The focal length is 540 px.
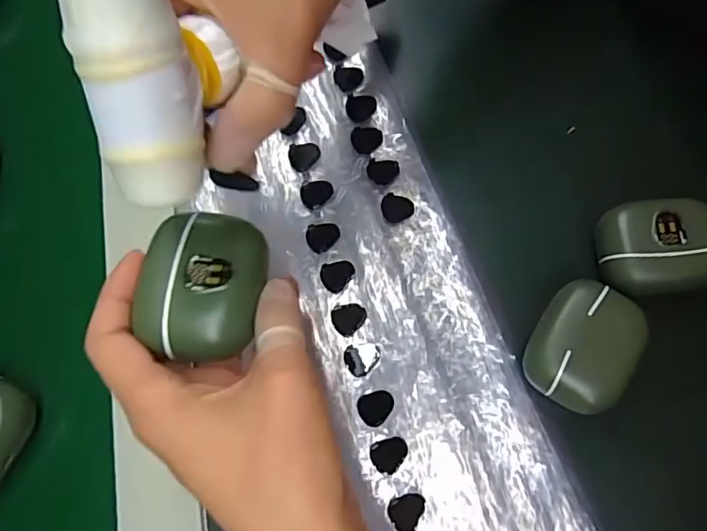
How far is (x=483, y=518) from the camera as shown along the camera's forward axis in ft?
0.82

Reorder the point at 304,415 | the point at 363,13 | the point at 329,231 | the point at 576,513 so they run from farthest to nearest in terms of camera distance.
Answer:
the point at 329,231 > the point at 576,513 > the point at 363,13 > the point at 304,415

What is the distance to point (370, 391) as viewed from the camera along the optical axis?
0.877ft

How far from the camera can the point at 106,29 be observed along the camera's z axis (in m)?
0.13

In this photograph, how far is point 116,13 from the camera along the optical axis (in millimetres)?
130

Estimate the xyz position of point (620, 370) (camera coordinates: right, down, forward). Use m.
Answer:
(0.120, 0.047, 0.238)

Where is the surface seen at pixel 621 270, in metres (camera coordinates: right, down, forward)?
(0.131, 0.002, 0.256)

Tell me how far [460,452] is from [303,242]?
132mm

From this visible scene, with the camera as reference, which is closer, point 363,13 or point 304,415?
point 304,415

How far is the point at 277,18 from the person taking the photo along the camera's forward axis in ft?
0.55

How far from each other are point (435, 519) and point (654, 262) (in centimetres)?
15.8

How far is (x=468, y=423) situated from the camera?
0.26m

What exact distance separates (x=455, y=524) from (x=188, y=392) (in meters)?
0.14

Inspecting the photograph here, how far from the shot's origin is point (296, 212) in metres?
0.29

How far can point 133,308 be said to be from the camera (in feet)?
0.69

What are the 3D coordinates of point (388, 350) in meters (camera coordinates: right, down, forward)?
(0.018, 0.043, 0.273)

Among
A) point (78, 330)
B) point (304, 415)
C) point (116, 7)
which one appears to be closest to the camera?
point (116, 7)

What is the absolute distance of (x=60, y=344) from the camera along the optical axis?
0.34 meters

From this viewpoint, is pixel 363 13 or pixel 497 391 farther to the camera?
pixel 497 391

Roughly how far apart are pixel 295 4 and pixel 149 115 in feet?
0.20

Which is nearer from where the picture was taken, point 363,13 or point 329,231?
point 363,13

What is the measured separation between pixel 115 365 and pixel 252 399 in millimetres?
53

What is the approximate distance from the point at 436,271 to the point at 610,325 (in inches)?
3.46
